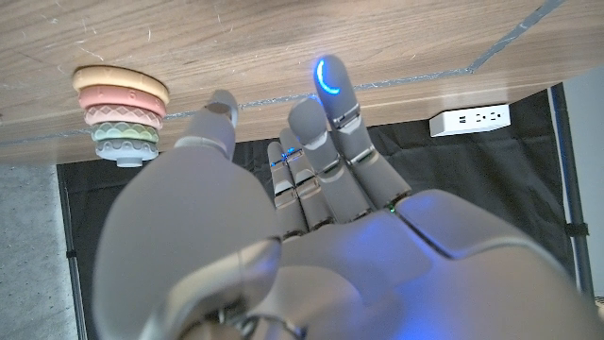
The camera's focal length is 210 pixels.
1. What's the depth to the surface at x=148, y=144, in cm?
approx. 25.9 centimeters
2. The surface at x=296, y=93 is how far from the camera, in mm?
approx. 330 millimeters
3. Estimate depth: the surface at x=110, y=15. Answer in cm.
approx. 16.5 centimeters
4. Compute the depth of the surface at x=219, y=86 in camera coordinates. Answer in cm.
approx. 29.0 centimeters
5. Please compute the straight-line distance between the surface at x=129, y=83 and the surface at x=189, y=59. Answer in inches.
approx. 2.9 inches
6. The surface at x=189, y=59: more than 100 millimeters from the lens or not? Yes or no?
yes
